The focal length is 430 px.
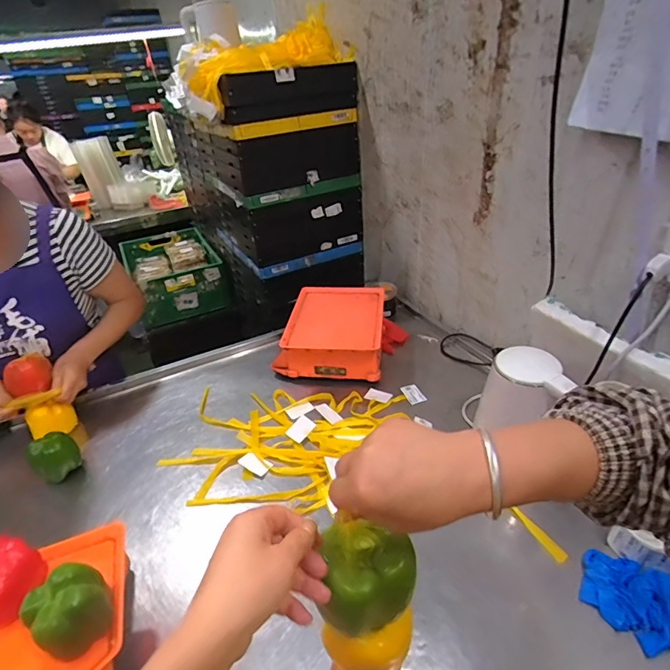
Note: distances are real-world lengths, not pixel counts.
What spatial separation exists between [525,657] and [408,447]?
506 millimetres

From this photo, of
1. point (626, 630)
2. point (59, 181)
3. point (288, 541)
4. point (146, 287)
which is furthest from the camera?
point (59, 181)

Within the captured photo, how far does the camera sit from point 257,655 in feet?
1.89

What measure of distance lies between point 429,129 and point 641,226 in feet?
1.94

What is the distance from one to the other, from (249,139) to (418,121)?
0.48 meters

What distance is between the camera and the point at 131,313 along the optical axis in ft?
3.69

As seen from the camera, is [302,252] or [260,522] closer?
[260,522]

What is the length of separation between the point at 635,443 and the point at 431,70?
101.7 cm

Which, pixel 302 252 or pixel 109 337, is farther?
pixel 302 252

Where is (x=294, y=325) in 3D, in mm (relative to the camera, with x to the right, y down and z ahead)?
(-101, -24, 1051)

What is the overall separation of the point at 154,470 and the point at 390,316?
732 millimetres

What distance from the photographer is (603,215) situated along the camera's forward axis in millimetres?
665

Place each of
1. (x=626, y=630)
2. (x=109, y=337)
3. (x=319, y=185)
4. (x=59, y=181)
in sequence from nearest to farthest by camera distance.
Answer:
(x=626, y=630) → (x=109, y=337) → (x=319, y=185) → (x=59, y=181)

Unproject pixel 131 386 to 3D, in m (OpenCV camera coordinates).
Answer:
(-0.527, 0.132, 1.103)

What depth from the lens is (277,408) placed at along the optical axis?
3.237 ft

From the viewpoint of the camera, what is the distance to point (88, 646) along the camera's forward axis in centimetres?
47.9

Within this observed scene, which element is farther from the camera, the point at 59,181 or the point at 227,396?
the point at 59,181

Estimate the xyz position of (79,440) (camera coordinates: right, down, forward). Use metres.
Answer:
(-0.594, 0.245, 0.991)

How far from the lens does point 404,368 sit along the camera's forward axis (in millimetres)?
1060

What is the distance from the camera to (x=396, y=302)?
4.179ft

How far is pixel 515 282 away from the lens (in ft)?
3.11

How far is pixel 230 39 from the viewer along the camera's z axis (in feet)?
5.03

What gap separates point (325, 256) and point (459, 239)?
50.9 cm
